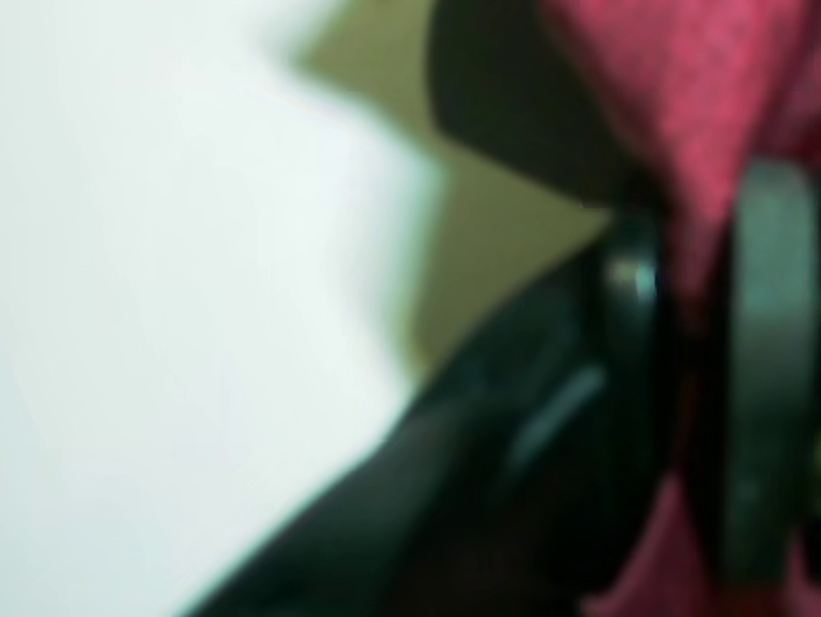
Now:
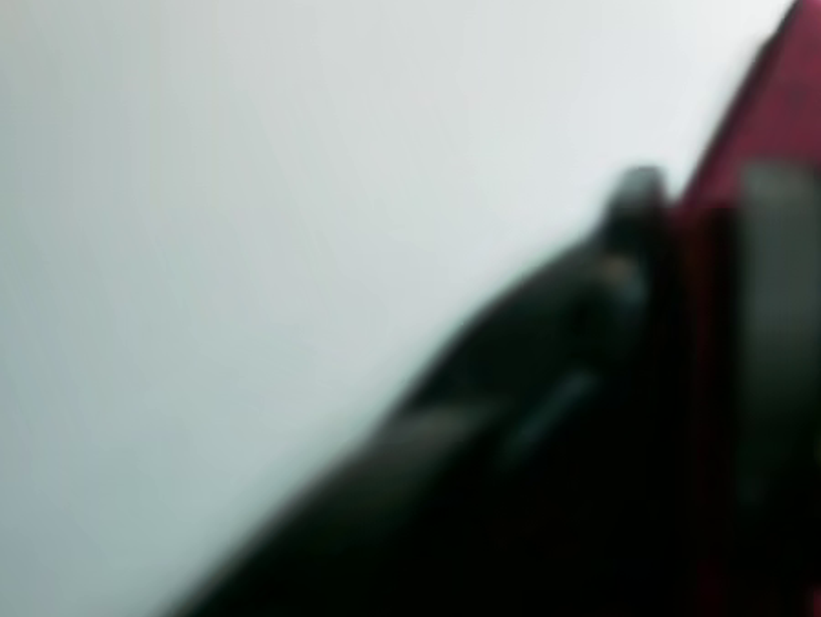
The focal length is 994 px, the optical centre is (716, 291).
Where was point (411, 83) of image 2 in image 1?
out of view
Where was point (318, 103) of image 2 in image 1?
out of view
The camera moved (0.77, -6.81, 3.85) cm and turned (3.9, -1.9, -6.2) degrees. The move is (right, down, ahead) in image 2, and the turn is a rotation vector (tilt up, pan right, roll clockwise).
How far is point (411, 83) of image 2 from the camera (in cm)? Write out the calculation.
In image 1: out of view, so can't triangulate
Depth by eye ~ 13.5 cm
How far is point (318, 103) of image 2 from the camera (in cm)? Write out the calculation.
In image 1: out of view, so can't triangulate
Depth by eye ~ 13.2 cm
